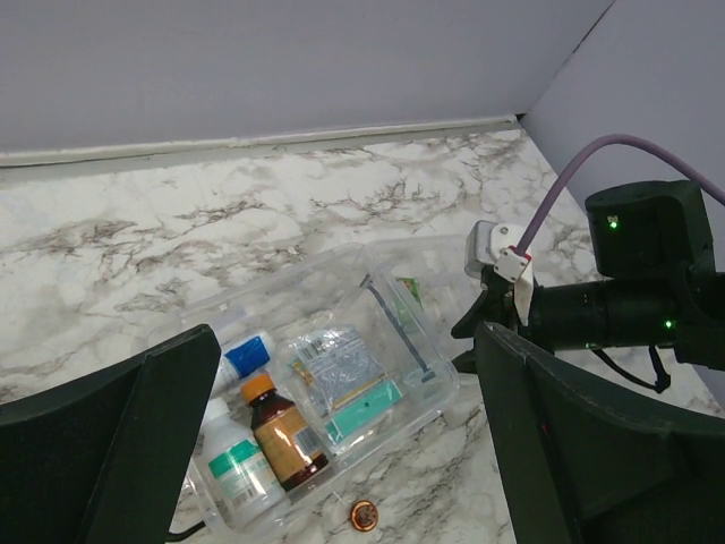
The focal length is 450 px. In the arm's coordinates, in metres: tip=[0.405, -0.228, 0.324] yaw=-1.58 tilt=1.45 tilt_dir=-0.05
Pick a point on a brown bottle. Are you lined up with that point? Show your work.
Brown bottle: at (290, 447)
Where the gripper would land, going straight down: (253, 465)
Gap right in the image ~ 0.029 m
Gap up in the image ~ 0.016 m
Image right, in the arm's axes = (cos(yaw), sin(yaw)) = (cos(-1.58), sin(-1.58)) = (-0.009, -1.000)
Image up, in the arm's axes = (-sin(yaw), cos(yaw)) = (1.000, -0.009)
Move = gap right * image right + gap up * image up = 0.029 * (-0.009, -1.000) + 0.016 * (1.000, -0.009) = (0.016, -0.029) m
Target = tip + move = (0.405, -0.228) + (0.016, -0.029) = (0.421, -0.257) m
Distance to move = sqrt(0.016**2 + (-0.029)**2) = 0.033 m
Lined up (within 0.02 m)? 0.033 >= 0.02, so no
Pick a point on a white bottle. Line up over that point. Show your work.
White bottle: at (250, 487)
Where the gripper would land, going straight down: (253, 465)
Gap right in the image ~ 0.000 m
Gap up in the image ~ -0.017 m
Image right, in the arm's axes = (cos(yaw), sin(yaw)) = (cos(-1.58), sin(-1.58)) = (-0.009, -1.000)
Image up, in the arm's axes = (-sin(yaw), cos(yaw)) = (1.000, -0.009)
Move = gap right * image right + gap up * image up = 0.000 * (-0.009, -1.000) + (-0.017) * (1.000, -0.009) = (-0.017, 0.000) m
Target = tip + move = (0.405, -0.228) + (-0.017, 0.000) = (0.388, -0.228) m
Distance to move = sqrt((-0.017)**2 + 0.000**2) = 0.017 m
Lined up already (within 0.02 m)? 0.017 < 0.02, so yes
